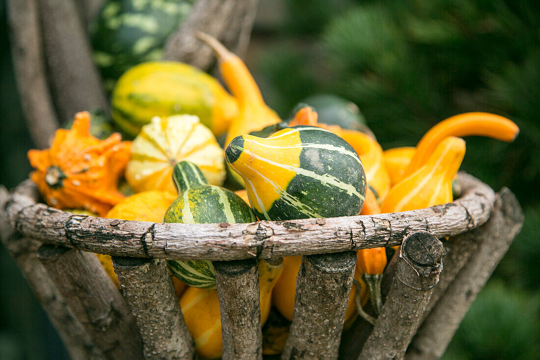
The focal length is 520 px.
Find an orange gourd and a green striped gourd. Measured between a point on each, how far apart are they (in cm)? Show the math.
Orange gourd: at (372, 258), depth ≈ 33.7 cm
Green striped gourd: at (298, 174), depth ≈ 31.7 cm
Offset in the image plane ≈ 7.4 cm
Depth offset = 33.7 - 31.7 = 2.0 cm
Total distance = √(offset in the image plane² + depth offset²) = √(7.4² + 2.0²) = 7.7 cm
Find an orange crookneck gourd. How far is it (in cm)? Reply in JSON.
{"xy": [462, 129], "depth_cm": 42.4}
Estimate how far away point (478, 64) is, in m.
0.63
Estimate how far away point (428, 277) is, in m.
0.30
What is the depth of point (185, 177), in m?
0.37
